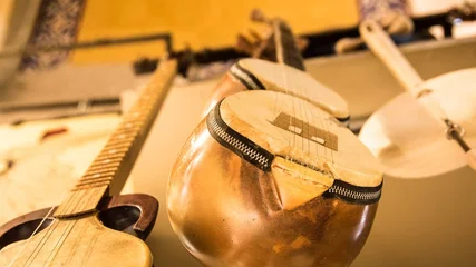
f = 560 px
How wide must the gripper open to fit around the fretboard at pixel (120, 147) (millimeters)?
43 mm.
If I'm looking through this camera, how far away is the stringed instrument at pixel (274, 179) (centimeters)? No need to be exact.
50 cm.
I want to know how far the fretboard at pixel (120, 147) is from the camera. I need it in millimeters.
749 mm.
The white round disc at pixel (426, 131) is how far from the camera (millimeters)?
751 mm.
